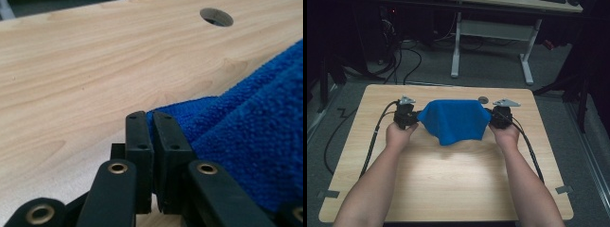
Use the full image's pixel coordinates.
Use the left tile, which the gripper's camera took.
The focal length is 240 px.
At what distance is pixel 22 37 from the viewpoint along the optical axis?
0.776 ft

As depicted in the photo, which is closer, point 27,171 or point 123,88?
point 27,171

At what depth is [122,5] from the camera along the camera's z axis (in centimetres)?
31.8

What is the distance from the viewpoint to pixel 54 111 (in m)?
0.19

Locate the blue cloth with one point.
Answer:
[275,123]

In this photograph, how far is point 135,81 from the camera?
9.16 inches

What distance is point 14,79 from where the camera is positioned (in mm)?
200

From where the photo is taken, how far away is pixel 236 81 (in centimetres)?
26.7

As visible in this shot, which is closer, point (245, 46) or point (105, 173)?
point (105, 173)

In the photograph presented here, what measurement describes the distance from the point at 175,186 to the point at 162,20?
10.91 inches

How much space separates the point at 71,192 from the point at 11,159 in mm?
50

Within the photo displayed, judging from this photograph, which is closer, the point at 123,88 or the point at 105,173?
the point at 105,173

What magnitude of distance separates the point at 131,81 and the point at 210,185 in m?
0.18

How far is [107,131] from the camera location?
0.19 meters

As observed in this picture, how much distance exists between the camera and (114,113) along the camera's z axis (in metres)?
0.20

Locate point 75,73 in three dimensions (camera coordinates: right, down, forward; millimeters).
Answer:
(-73, -39, 221)

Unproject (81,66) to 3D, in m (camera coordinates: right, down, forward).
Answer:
(-0.069, -0.046, 0.229)

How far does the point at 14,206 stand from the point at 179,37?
0.829ft
